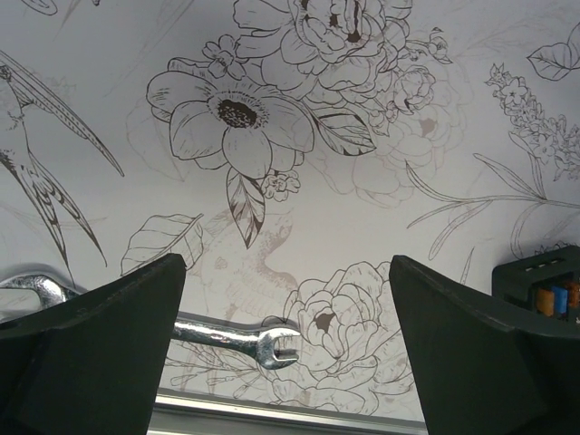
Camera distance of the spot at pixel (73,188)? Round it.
20 cm
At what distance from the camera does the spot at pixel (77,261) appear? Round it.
20 cm
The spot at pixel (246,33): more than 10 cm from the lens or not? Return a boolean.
true
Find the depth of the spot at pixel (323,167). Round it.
23 cm
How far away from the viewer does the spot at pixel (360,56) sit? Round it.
22 cm
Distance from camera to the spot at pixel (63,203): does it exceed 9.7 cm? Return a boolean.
true
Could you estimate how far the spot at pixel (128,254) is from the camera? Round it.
21 cm
